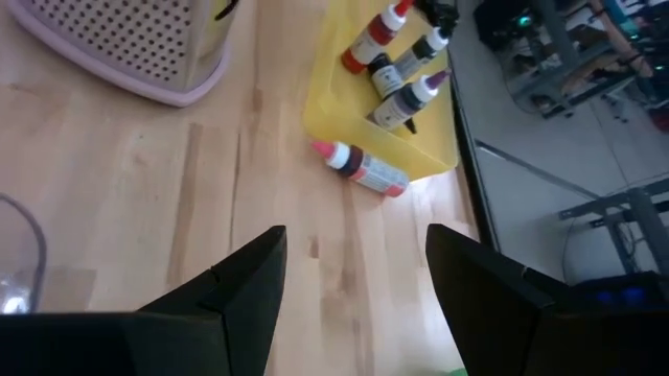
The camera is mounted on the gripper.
The grater, left of the hand or right of it?
Left.

